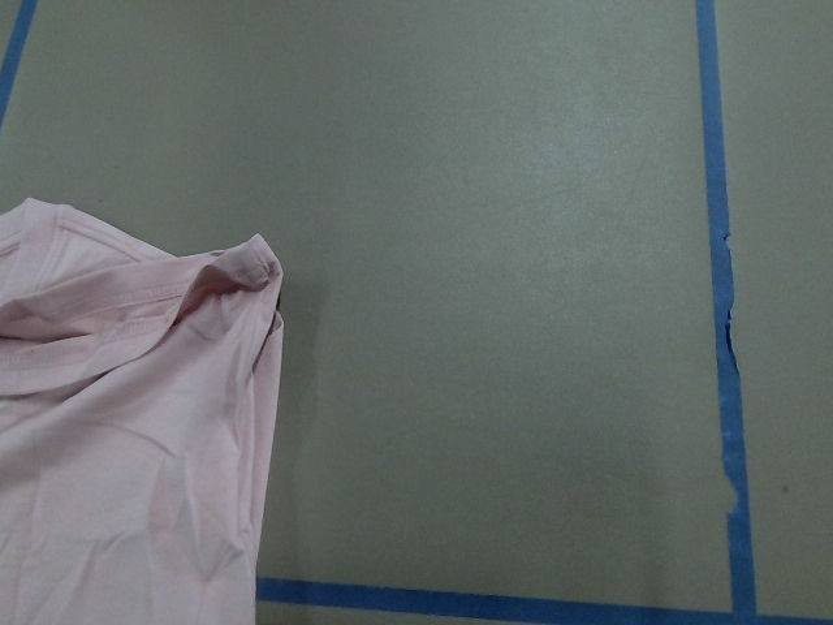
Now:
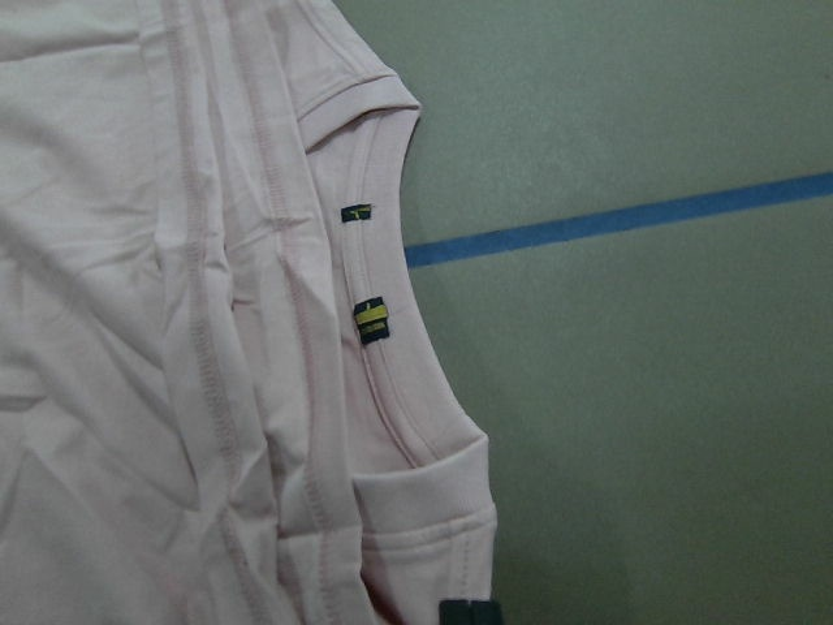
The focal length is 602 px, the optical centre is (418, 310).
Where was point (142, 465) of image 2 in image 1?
out of view
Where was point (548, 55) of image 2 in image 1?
[409, 402]
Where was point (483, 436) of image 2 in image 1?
out of view
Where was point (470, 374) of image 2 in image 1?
out of view
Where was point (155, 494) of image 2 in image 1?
out of view
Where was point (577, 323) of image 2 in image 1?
out of view
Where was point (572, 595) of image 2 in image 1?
out of view
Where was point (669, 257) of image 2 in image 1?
out of view
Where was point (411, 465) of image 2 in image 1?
out of view
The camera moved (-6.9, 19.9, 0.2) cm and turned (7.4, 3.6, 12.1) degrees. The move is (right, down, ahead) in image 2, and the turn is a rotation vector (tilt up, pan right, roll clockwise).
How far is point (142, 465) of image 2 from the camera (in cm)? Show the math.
Same point in image 1: out of view, so can't triangulate
Depth ~ 20.9 cm
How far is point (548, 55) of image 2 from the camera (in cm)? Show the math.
Same point in image 1: (409, 402)
Lens distortion: small
Without the rotation = (409, 402) rotated by (-7.4, -3.6, -12.1) degrees = (399, 487)
Disparity in y = 487 - 55 = 432 px
Pixels from centre = 487 - 310 = 177 px
Depth = (focal length * move down - pixels from centre * move ahead) / disparity = (602 * 19.9 - 177 * 0.2) / 432 = (11979.8 - 35.4) / 432 = 11944.4 / 432 = 27.6 cm
